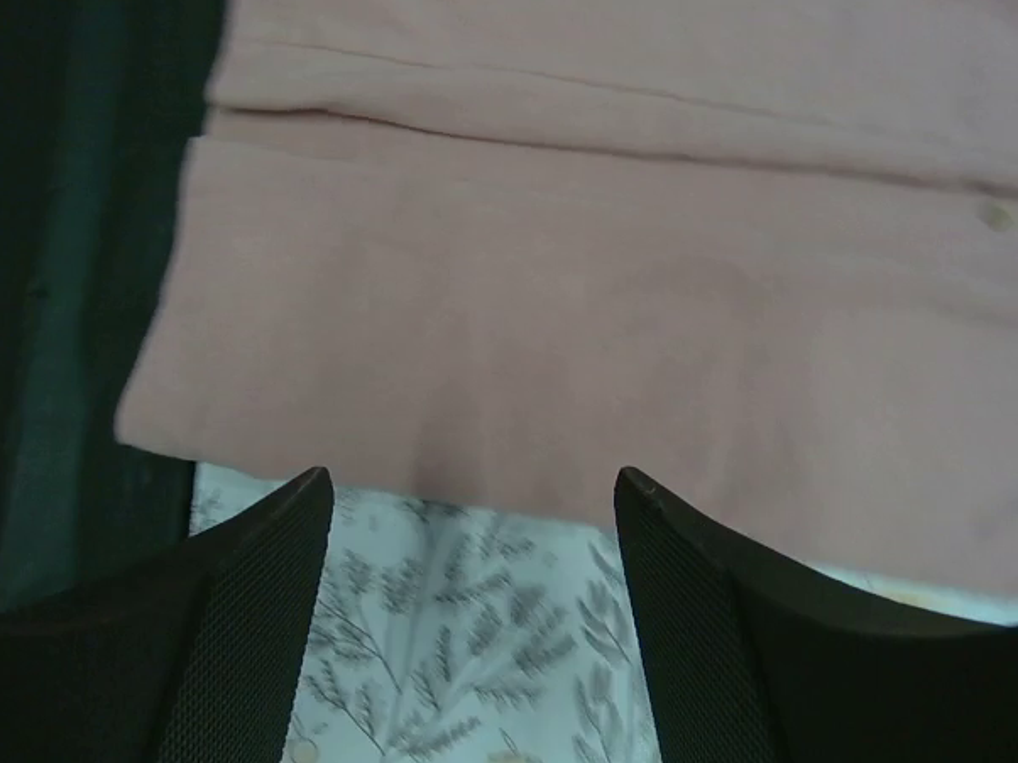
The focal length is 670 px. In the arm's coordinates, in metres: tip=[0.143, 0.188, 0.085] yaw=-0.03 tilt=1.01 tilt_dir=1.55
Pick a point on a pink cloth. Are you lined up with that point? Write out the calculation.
Pink cloth: pixel (494, 307)
Where the gripper would land, going straight down: (476, 486)
Error right in the image ≈ 0.006 m
Error up in the image ≈ 0.061 m
Image right, in the arm's axes = (cos(yaw), sin(yaw)) = (cos(-0.03), sin(-0.03)) = (1.000, -0.030)
Image up, in the arm's axes = (-sin(yaw), cos(yaw)) = (0.030, 1.000)
Move = error right · image right + error up · image up = 0.006 · (1.000, -0.030) + 0.061 · (0.030, 1.000) = (0.008, 0.061) m
Goal = tip + move = (0.143, 0.188) + (0.008, 0.061) = (0.151, 0.249) m
Distance to move = √(0.008² + 0.061²) = 0.062 m
Lined up (within 0.02 m)? 0.062 ≥ 0.02, so no
